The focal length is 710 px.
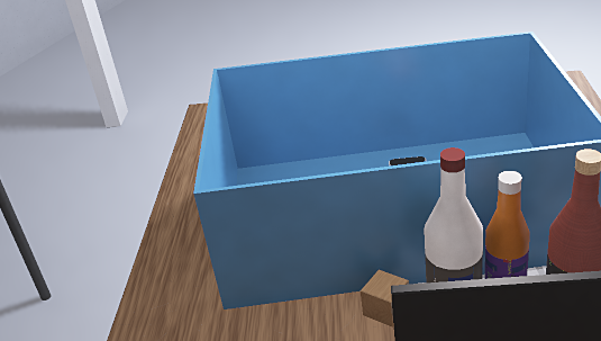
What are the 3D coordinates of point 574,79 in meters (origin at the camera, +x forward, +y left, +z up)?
(1.582, -0.629, 0.210)

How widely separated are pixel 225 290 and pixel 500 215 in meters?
0.43

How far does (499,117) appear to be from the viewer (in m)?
1.39

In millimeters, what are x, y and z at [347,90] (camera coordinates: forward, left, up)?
(1350, -90, 152)

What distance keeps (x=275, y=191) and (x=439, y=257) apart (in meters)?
0.25

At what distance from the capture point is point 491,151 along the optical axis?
137.2 cm

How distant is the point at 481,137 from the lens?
1.42 meters

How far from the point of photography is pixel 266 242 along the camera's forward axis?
3.418 feet

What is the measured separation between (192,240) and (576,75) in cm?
95.2

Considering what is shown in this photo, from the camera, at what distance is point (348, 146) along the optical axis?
1.42 metres

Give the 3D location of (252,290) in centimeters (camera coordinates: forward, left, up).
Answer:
(109.2, 7.3, -18.3)

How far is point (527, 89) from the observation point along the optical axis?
53.50 inches

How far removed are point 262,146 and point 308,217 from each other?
417 millimetres

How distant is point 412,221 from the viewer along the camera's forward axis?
1.03m

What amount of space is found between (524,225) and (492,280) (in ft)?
1.83

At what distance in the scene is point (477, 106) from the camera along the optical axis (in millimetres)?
1377

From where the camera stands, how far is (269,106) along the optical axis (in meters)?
1.36
